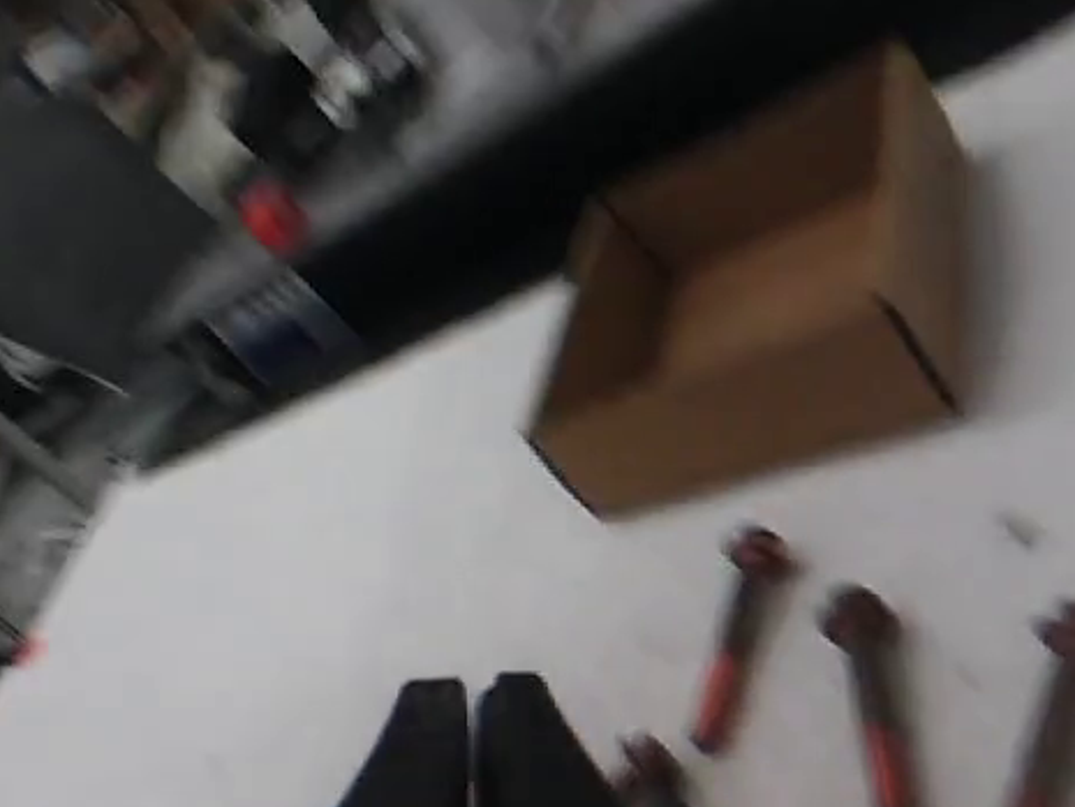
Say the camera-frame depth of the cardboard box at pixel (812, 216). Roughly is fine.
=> approx. 505 millimetres
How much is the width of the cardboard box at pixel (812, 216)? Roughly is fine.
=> approx. 162 millimetres
